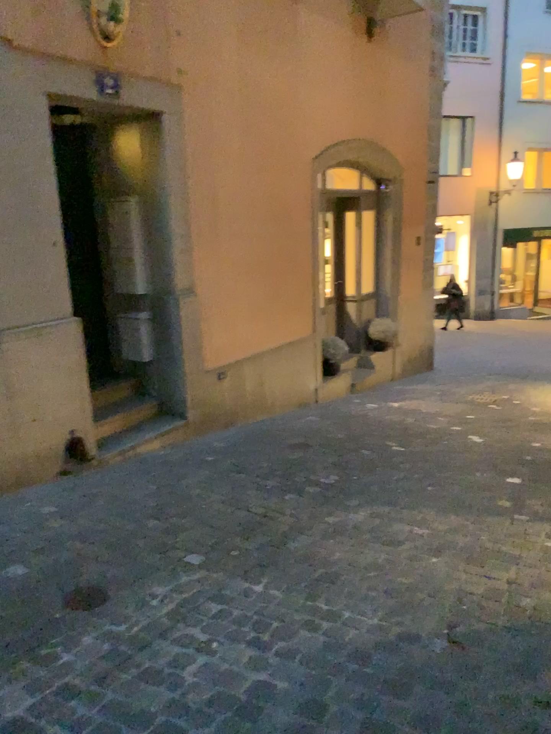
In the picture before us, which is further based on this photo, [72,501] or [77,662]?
[72,501]

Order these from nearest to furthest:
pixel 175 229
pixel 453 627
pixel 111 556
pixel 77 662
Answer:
pixel 77 662
pixel 453 627
pixel 111 556
pixel 175 229

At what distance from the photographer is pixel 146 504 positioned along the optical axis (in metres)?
3.61

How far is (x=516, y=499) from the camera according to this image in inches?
153

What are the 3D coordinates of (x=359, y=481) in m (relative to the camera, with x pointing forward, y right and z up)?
(4.20, 0.58, -0.85)

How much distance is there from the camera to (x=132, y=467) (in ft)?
13.9

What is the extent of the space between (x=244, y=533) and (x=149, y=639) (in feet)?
3.40

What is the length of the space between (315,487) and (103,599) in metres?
1.79

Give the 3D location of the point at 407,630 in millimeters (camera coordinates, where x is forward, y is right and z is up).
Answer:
(2375, 522, -1065)

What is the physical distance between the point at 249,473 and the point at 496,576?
1.89 metres

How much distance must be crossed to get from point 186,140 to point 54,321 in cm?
188

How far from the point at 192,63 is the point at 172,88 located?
0.98ft

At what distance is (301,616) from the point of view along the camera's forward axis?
2.48 m

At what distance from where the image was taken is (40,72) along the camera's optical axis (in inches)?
142

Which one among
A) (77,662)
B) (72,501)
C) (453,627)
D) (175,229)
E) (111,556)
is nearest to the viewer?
(77,662)

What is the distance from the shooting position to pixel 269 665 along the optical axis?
2.15m

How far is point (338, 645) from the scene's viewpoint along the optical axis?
2277 millimetres

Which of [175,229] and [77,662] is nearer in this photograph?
[77,662]

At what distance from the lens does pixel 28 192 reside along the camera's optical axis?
3.65m

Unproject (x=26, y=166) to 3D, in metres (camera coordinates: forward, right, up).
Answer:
(3.61, -1.48, 1.15)

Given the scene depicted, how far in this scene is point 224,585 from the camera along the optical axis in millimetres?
2734

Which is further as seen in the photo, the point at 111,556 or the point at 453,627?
the point at 111,556

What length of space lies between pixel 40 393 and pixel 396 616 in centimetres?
254
